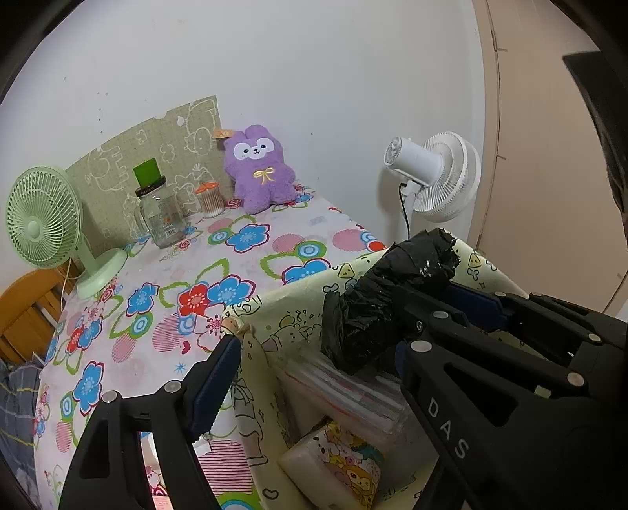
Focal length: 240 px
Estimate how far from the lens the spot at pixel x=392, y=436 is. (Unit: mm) Approximately 103 millimeters.
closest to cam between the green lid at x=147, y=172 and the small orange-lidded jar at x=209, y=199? The green lid sits closer.
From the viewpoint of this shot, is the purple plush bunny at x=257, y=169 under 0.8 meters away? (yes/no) Yes
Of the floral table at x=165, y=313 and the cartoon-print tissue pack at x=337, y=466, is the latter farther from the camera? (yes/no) No
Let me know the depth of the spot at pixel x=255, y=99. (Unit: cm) Its depth is about 46.9 centimeters.
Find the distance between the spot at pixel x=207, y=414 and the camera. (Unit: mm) Around 66 millimeters.
